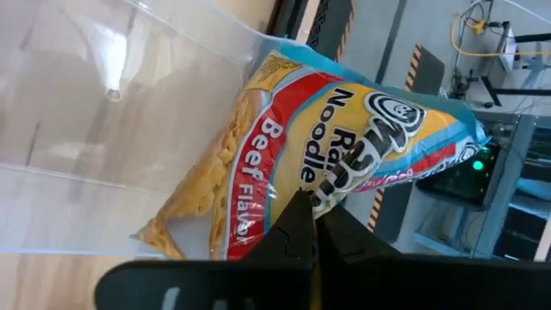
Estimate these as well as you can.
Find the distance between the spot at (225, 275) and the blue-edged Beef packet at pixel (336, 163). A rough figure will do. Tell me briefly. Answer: Just about 3 in.
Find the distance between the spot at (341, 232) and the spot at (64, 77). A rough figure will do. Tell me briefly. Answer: Just about 7 in.
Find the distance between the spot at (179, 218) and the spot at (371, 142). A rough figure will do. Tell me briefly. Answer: Just about 3 in.
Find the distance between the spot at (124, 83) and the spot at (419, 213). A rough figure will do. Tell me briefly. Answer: Just about 100 in.
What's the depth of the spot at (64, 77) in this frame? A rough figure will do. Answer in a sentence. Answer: It's 7 in away.
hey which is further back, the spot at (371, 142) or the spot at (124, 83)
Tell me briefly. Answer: The spot at (124, 83), by depth.
